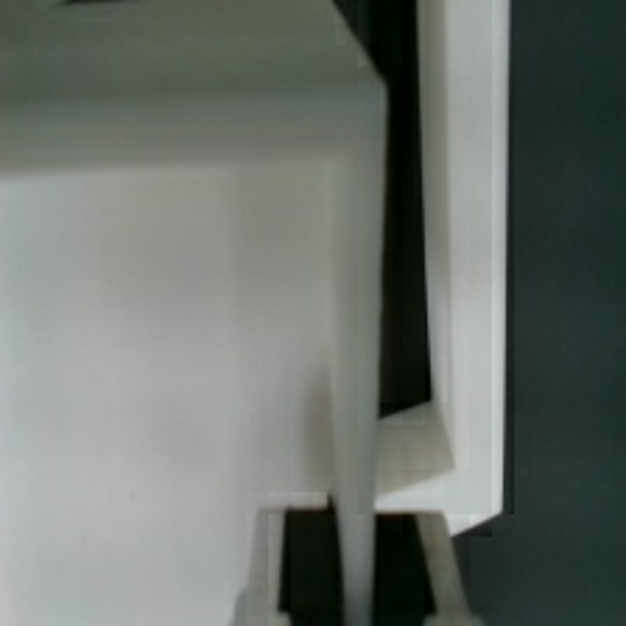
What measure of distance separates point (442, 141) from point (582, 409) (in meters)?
0.12

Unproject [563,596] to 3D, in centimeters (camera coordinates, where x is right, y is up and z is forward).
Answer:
(13.8, -9.1, 24.8)

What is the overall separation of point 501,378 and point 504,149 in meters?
0.05

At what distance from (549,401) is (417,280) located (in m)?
0.08

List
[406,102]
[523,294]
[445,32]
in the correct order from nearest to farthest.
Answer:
[445,32]
[406,102]
[523,294]

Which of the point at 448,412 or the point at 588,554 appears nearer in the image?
the point at 448,412

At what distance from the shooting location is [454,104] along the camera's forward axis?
150 mm

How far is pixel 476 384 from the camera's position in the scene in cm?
17.6

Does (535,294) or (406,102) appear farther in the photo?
(535,294)

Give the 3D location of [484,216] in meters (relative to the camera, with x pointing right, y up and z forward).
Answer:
(0.061, 0.019, 0.160)

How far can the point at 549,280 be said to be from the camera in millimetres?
200

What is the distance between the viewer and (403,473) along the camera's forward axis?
0.19m

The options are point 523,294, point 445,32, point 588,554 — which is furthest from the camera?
point 588,554

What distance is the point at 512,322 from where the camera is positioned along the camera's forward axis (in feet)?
0.67

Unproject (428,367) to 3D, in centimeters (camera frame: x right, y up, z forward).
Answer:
(5.1, -1.5, 20.4)

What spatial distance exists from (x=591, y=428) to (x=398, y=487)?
4.25 inches

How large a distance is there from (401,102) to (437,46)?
22 mm

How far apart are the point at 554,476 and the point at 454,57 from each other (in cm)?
14.5

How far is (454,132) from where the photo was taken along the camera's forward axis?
153 millimetres

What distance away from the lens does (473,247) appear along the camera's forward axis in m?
0.16

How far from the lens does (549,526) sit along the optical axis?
0.768 feet

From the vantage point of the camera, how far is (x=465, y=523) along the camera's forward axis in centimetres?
19.3

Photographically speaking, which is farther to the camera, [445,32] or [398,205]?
[398,205]
